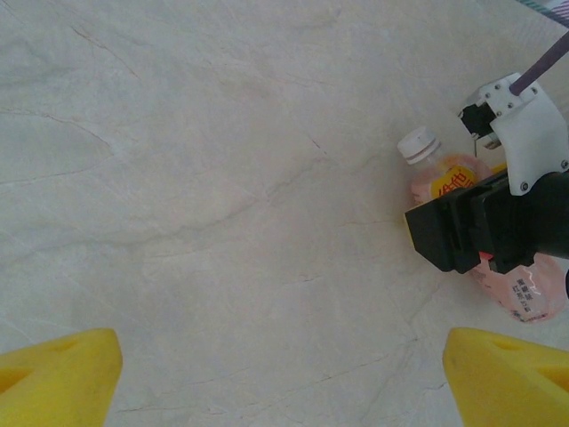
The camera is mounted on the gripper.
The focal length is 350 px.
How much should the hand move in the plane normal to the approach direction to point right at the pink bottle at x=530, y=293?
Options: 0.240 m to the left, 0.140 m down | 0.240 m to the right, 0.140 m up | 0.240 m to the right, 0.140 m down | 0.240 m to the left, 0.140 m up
0.240 m to the right, 0.140 m down
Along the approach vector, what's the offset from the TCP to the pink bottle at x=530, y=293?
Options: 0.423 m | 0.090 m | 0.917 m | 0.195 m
0.195 m
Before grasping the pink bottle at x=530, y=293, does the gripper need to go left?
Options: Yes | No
No
